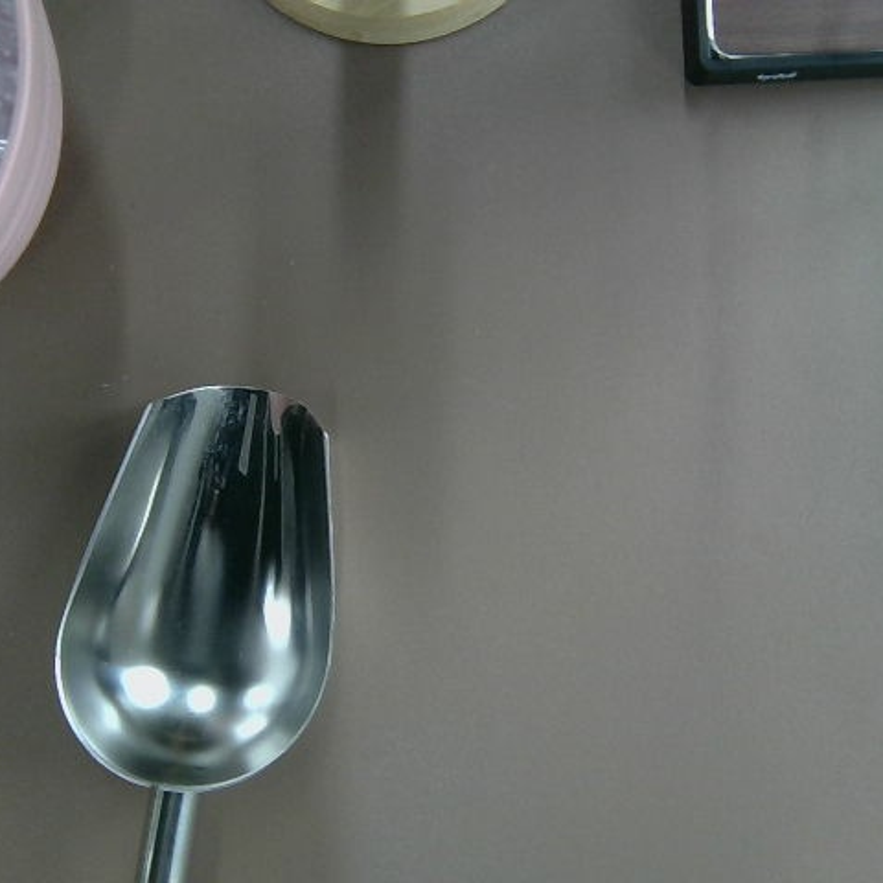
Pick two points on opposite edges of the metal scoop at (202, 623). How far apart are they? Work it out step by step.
Actual span ~ 14.9 cm
Opposite edges: (147, 785), (281, 397)
Apparent span = sqrt((281 - 147)**2 + (785 - 397)**2) = 410 px
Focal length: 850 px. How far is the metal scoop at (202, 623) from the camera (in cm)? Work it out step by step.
Distance from the camera = focal length * actual span / apparent span = 850 * 14.9 / 410 = 30.9 cm
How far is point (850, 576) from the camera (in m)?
0.357
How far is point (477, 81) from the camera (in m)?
0.346
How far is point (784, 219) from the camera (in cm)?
35.1
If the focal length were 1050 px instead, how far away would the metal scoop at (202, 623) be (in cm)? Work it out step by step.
Distance from the camera = focal length * actual span / apparent span = 1050 * 14.9 / 410 = 38.2 cm
